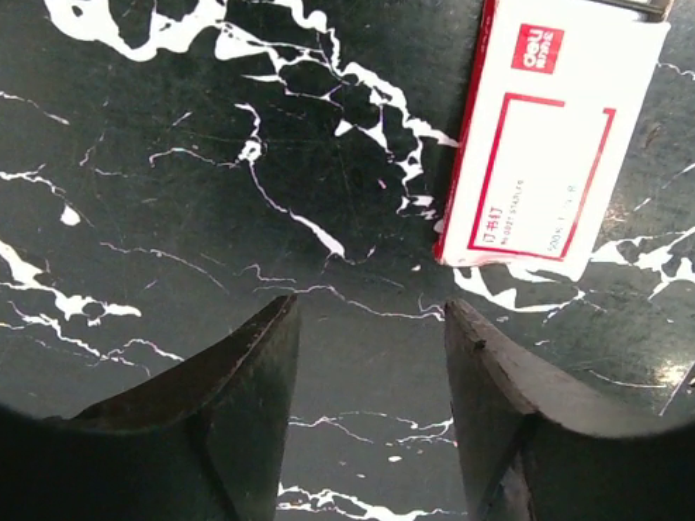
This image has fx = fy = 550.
Q: distance from camera to point column 453, row 82? [centimetres] Round it. Number only.
A: 13
Q: From where this photo was taken, how far away is point column 253, row 38? [centimetres] Round it. Number only.
A: 13
Q: Where along the depth axis is point column 363, row 306, counting from the camera? [centimetres] Round it. Number only.
A: 17
Q: camera to point column 525, row 438 distance pls
[centimetres] Round it. Number only.
A: 7
Q: Can you estimate how far point column 253, row 38 is from point column 543, row 197? [centimetres] Round it. Number only.
A: 8
Q: What is the depth value of point column 543, row 197? [centimetres] Round it. Number only.
A: 13
